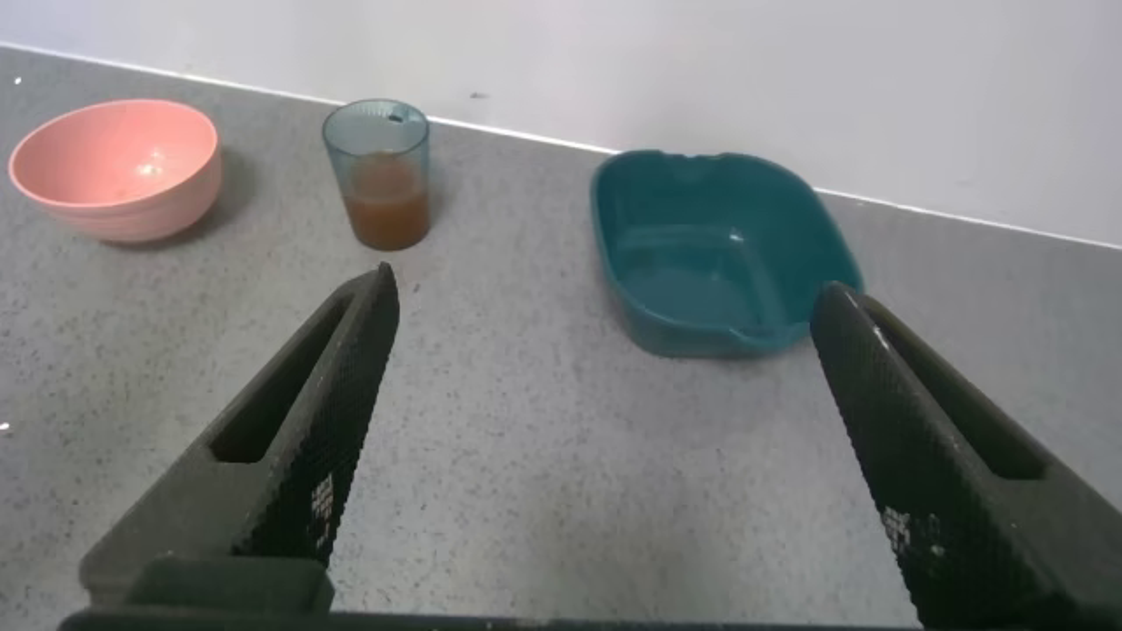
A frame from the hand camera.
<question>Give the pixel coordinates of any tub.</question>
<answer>column 719, row 249</answer>
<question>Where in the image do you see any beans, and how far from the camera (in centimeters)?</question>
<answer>not found</answer>
